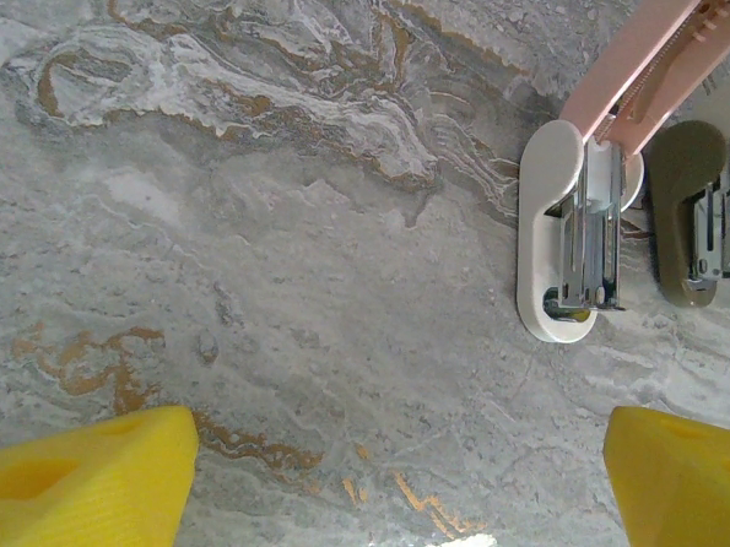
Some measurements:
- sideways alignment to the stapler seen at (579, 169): 5.0 centimeters right
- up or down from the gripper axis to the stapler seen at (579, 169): up
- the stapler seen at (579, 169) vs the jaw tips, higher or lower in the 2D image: higher
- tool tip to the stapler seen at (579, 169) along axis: 6.3 centimeters
